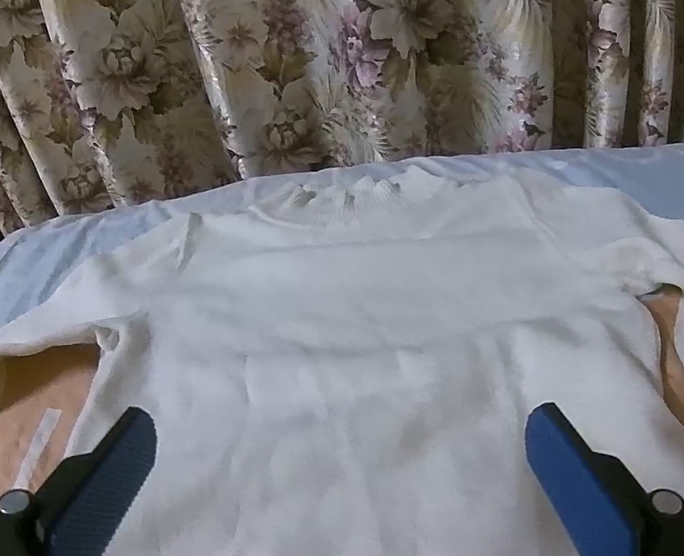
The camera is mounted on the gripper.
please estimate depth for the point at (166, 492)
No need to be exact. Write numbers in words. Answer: Twenty-one centimetres
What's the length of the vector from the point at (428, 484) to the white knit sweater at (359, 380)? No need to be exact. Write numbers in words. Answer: Seven centimetres
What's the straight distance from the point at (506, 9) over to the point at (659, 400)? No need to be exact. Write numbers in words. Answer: Fifty centimetres
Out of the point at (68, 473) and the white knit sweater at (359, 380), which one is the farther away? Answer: The white knit sweater at (359, 380)
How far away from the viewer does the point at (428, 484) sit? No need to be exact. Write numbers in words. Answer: Nineteen centimetres
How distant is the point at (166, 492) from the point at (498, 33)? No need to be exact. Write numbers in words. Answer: Sixty-one centimetres
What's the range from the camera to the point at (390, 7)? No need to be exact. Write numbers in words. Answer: Forty-eight centimetres
